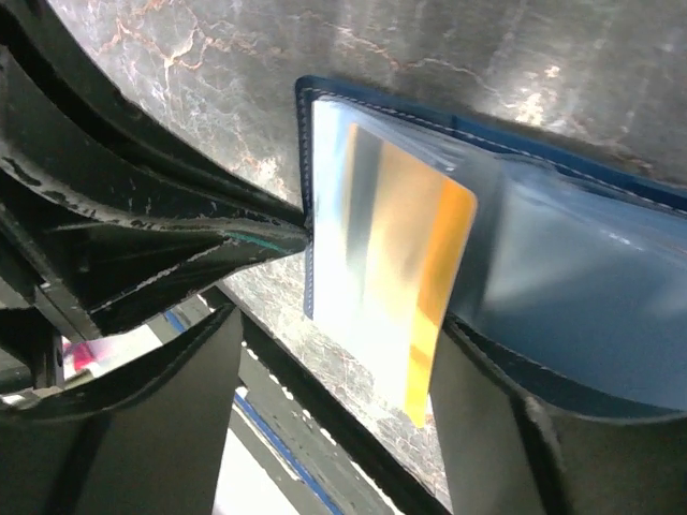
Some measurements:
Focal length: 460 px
Need depth of pixel <400, 250> from the camera. Report lengths in cm. Digits only. -> 13.6
Between pixel <400, 250> and pixel <202, 441>, what's the distance in cm? Digits only. -> 7.3
Can you tell me whether pixel <326, 177> or pixel <685, 90> is closer to the camera? -> pixel <685, 90>
